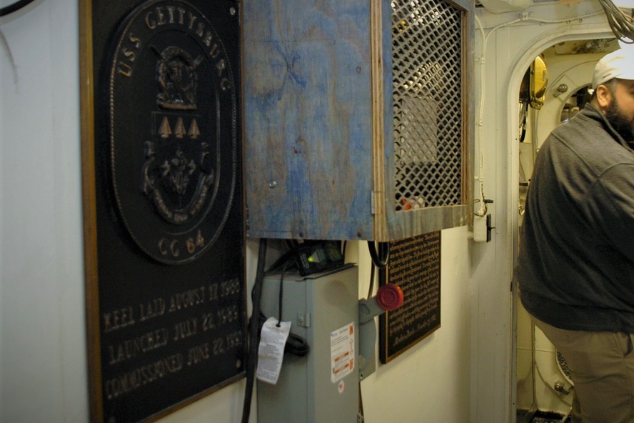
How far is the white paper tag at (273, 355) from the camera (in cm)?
148.0
